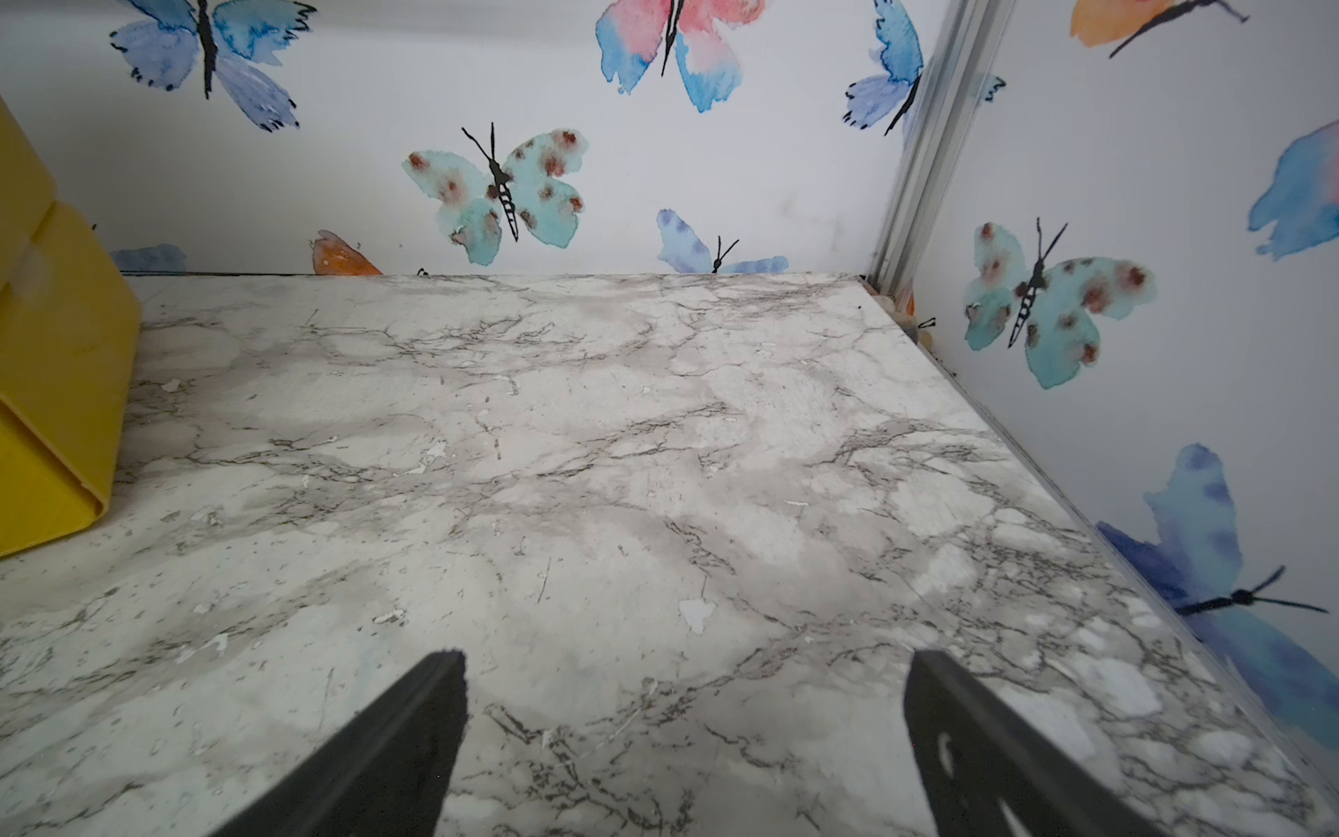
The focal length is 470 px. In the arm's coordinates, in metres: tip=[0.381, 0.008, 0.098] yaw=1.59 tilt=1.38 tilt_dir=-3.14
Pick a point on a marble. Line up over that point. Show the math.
Marble: at (667, 489)
Going straight down, the gripper lands at: (656, 821)
Offset right in the image: about 0.000 m
Offset up in the image: about 0.130 m
Image right, in the arm's axes = (cos(yaw), sin(yaw)) = (cos(1.59), sin(1.59)) = (-0.019, 1.000)
Image up, in the arm's axes = (-sin(yaw), cos(yaw)) = (-1.000, -0.019)
Move = offset right * image right + offset up * image up = 0.000 * (-0.019, 1.000) + 0.130 * (-1.000, -0.019) = (-0.130, -0.002) m
New position = tip + move = (0.381, 0.008) + (-0.130, -0.002) = (0.251, 0.006) m
Distance to move = sqrt((-0.130)^2 + (-0.002)^2) = 0.130 m
Lined up already (within 0.02 m)? 0.130 >= 0.02, so no
